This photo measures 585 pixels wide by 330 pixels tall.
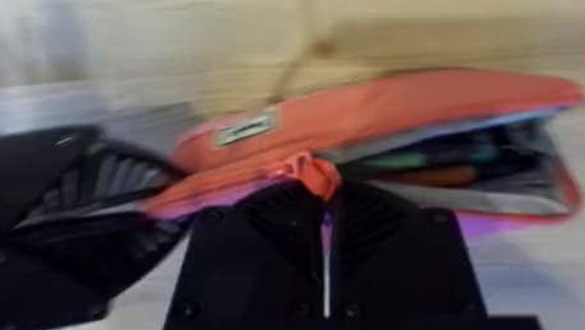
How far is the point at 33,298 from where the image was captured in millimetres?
204

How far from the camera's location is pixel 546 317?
29.7 cm

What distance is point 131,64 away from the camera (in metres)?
0.312

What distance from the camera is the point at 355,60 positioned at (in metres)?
0.289

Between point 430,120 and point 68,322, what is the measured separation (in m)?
0.182

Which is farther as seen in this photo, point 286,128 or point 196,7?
point 196,7

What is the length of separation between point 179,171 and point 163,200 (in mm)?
21

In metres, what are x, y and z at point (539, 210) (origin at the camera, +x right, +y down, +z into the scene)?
(0.118, 0.022, 0.215)

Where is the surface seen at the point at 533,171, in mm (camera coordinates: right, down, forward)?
(126, 3, 236)

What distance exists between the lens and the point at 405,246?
13.0 cm

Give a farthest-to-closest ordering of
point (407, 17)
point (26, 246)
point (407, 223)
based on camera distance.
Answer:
point (407, 17) → point (26, 246) → point (407, 223)

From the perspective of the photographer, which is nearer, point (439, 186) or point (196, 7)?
point (439, 186)

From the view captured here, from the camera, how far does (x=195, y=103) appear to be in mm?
310

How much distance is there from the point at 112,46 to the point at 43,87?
0.057m

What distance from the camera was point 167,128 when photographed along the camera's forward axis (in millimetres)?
315

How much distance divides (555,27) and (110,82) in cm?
28.4

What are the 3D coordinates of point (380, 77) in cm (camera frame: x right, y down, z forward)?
(5.6, -5.5, 28.8)

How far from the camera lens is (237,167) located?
0.227m

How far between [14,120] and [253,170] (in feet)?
0.686

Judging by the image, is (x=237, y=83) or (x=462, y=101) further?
(x=237, y=83)

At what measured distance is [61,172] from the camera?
0.662 feet

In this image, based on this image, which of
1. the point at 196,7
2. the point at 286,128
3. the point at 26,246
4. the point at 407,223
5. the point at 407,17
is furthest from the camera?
the point at 196,7
